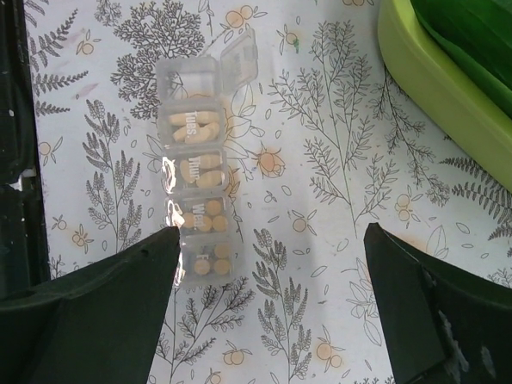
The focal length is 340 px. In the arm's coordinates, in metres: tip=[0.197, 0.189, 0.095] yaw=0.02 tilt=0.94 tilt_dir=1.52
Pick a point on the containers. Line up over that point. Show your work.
Containers: at (200, 205)
Spot straight below the gripper: (261, 227)
Error right in the image ~ -0.042 m
Error up in the image ~ 0.015 m
Image right, in the arm's axes = (cos(yaw), sin(yaw)) = (cos(0.02), sin(0.02)) = (1.000, 0.020)
Image up, in the arm's axes = (-sin(yaw), cos(yaw)) = (-0.020, 1.000)
Move = error right * image right + error up * image up = -0.042 * (1.000, 0.020) + 0.015 * (-0.020, 1.000) = (-0.042, 0.014) m
New position = tip + move = (0.197, 0.189) + (-0.042, 0.014) = (0.155, 0.203) m
Length of the move = sqrt((-0.042)**2 + 0.014**2) = 0.044 m
Lined up to begin with (within 0.02 m)? 0.044 >= 0.02, so no
